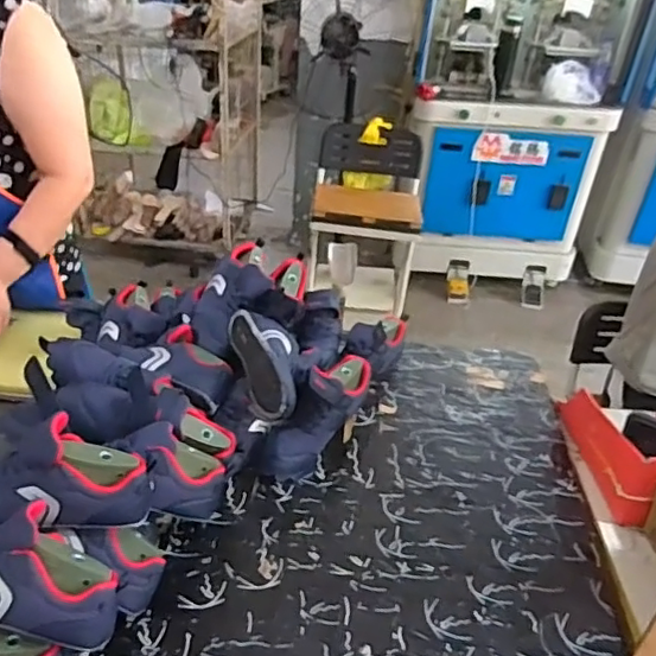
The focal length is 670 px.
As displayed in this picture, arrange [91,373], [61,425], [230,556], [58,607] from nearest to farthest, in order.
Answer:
[58,607] → [61,425] → [230,556] → [91,373]

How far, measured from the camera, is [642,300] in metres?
1.58

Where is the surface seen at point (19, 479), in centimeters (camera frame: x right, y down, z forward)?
(-33.8, 16.6, 68.8)

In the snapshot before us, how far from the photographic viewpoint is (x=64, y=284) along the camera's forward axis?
1.45 meters

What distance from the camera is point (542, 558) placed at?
880 millimetres

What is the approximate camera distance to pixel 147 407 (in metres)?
0.87

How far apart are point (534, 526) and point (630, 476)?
0.501ft

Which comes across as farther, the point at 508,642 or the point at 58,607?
the point at 508,642

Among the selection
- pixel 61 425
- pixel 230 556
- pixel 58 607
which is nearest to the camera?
pixel 58 607

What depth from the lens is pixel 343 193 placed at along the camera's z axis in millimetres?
2758

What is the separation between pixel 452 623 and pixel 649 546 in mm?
340

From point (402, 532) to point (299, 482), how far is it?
176 millimetres

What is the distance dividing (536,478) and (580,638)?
29.5 centimetres

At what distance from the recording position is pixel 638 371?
1547mm

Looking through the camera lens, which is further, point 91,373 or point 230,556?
point 91,373

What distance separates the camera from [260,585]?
81.8 centimetres

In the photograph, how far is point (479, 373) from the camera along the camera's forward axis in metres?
1.29

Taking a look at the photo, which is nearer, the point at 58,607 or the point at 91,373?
the point at 58,607

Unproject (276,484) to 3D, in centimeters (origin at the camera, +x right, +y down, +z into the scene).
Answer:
(-7.8, 24.0, 98.1)

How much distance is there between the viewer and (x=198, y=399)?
101.1 cm

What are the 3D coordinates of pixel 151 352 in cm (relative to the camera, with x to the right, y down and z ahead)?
(-28.1, 4.4, 104.6)

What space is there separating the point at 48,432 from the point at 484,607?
0.57 metres

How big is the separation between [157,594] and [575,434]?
71.0 centimetres
